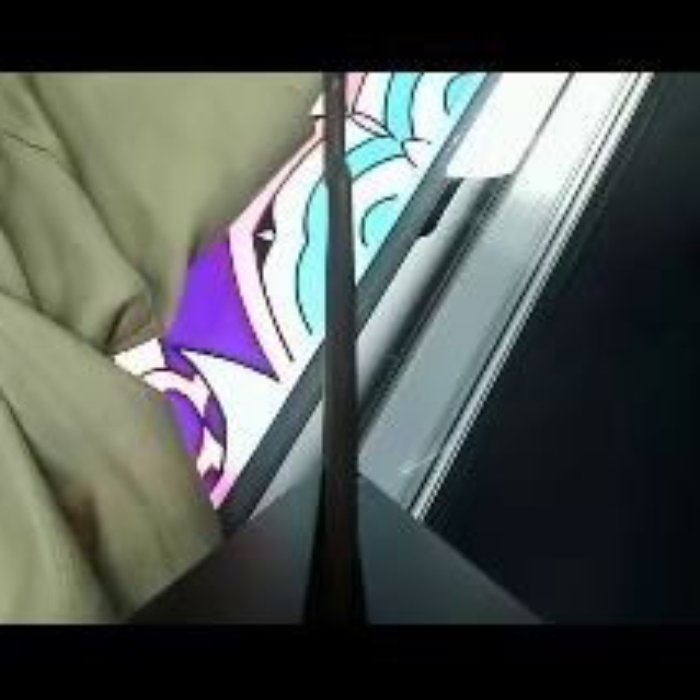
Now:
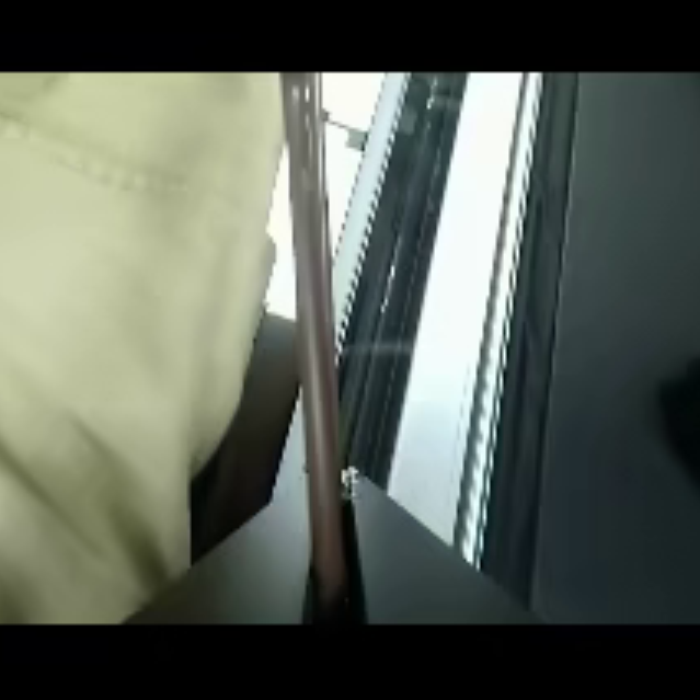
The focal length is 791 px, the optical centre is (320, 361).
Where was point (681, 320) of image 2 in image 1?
out of view
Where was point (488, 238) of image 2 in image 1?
[601, 98]
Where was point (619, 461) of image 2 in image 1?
[651, 278]
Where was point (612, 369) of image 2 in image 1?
[671, 212]
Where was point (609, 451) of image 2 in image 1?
[645, 270]
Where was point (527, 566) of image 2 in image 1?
[547, 329]
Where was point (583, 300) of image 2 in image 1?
[664, 156]
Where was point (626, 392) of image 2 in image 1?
[676, 231]
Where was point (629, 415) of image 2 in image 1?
[672, 248]
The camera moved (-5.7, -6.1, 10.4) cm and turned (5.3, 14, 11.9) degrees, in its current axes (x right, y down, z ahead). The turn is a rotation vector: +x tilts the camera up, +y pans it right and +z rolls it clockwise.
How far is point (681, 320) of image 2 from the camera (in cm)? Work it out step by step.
Same point in image 1: out of view, so can't triangulate
Depth by eye ≈ 32.7 cm
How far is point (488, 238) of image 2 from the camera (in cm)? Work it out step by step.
Same point in image 1: (601, 98)
Lens distortion: small
Corrected for the turn = (601, 98) rotated by (-5.3, -14, -11.9) degrees = (346, 158)
Parallax in x = 346 - 488 = -142 px
Pixels from centre = 346 - 320 = 26 px
Depth = (focal length × move right - pixels from centre × move ahead) / parallax = (791 × (-5.7) - 26 × 10.4) / (-142) = (-4508.7 - 270.4) / (-142) = -4779.1 / (-142) = 33.7 cm
